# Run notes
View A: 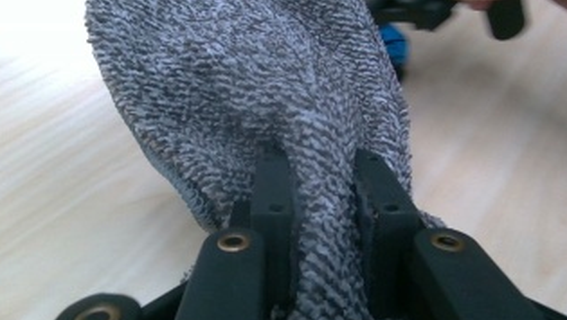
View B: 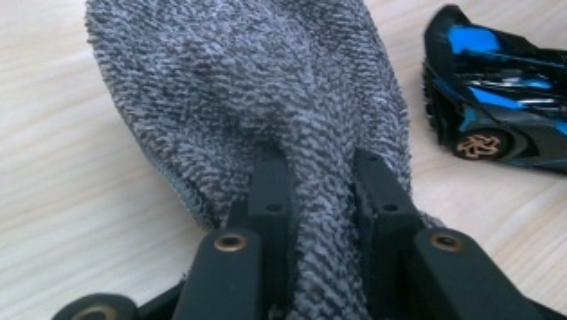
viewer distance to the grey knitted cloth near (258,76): 4 inches
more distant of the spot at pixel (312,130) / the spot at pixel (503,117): The spot at pixel (503,117)
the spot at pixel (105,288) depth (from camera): 5 inches
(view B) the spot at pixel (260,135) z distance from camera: 4 inches
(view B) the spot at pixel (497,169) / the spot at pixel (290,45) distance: 5 inches
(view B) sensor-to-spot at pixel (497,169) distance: 7 inches
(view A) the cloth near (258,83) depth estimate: 4 inches
